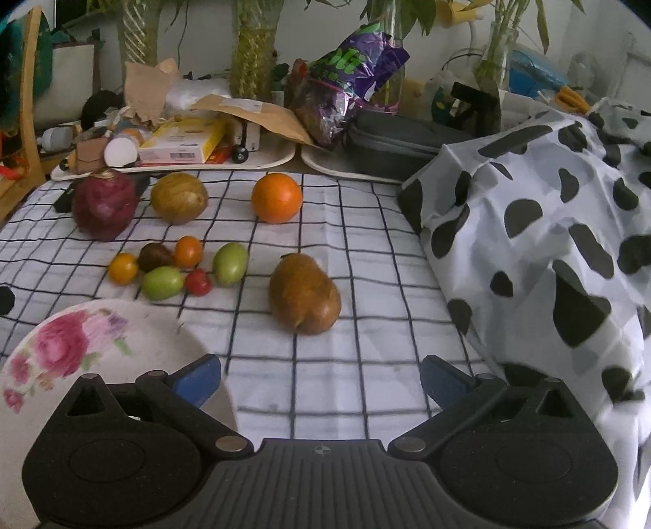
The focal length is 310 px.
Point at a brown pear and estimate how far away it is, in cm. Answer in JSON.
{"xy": [304, 298], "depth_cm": 20.7}
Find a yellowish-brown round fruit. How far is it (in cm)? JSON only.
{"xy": [179, 197], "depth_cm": 26.7}
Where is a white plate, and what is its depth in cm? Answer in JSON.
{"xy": [114, 338], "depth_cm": 18.4}
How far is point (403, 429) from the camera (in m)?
0.180
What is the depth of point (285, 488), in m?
0.042
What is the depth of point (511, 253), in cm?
25.1
